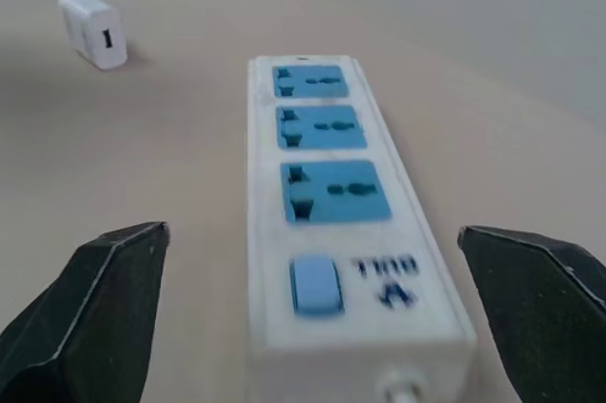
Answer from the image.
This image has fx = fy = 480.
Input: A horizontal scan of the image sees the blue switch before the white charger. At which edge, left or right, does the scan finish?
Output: Left
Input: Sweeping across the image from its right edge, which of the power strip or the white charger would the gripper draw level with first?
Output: The power strip
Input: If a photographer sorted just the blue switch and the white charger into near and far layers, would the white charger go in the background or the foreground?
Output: The background
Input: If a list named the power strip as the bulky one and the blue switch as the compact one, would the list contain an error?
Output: No
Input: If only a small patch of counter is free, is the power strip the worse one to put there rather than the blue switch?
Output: Yes
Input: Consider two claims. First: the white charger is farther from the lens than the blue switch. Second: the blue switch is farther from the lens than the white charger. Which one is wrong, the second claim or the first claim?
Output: The second claim
